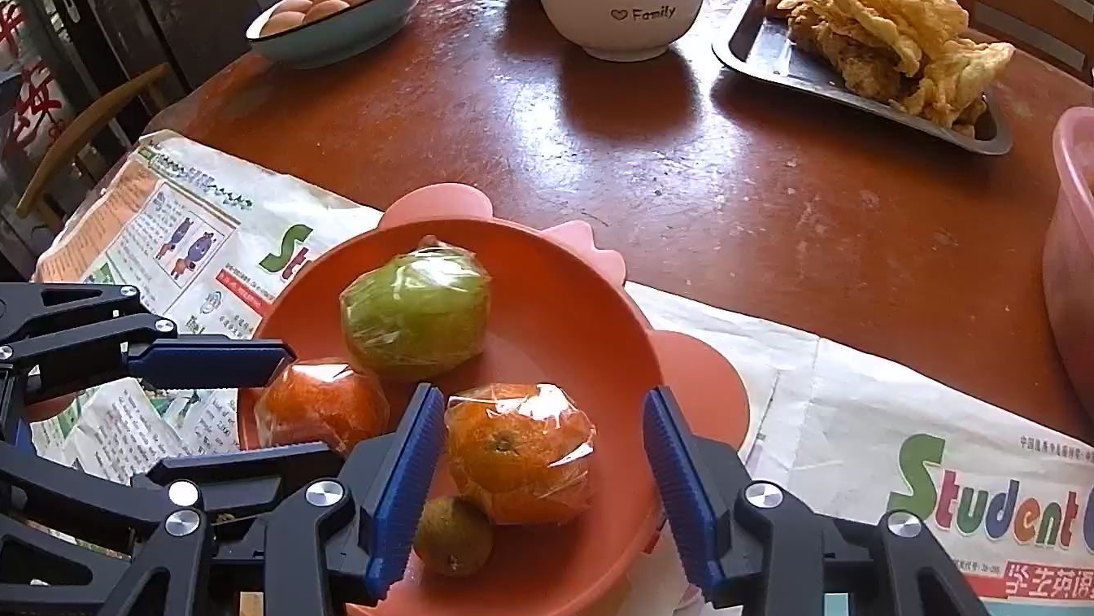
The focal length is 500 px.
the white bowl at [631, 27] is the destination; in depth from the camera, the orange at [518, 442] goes farther
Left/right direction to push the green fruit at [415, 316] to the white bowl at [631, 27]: right.
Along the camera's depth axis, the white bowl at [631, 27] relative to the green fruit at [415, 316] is farther.
